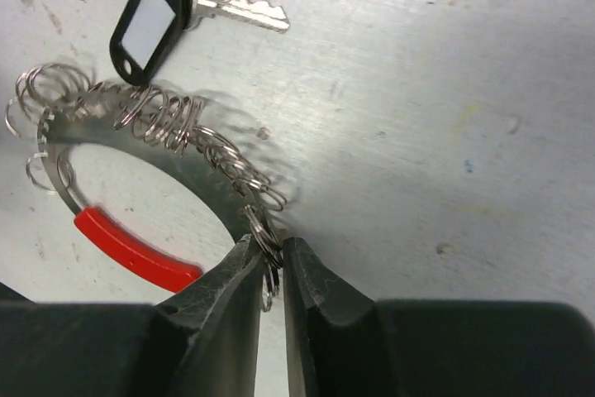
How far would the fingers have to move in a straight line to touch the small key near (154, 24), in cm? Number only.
9.6
